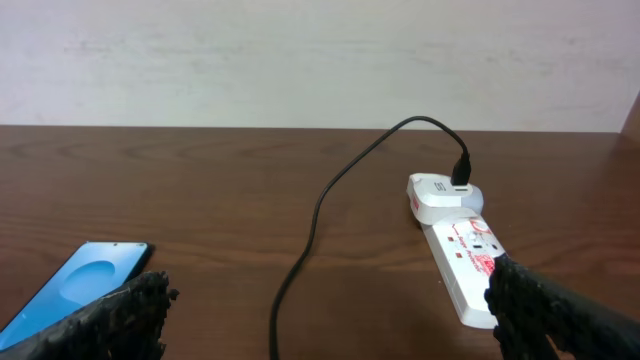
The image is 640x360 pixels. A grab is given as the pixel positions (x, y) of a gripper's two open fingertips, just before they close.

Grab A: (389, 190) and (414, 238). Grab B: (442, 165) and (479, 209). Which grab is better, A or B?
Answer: B

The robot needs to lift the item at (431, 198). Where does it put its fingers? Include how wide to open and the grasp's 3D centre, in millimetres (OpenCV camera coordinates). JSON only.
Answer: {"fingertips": [[422, 256], [506, 253]], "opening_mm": 87, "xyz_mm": [150, 78, 328]}

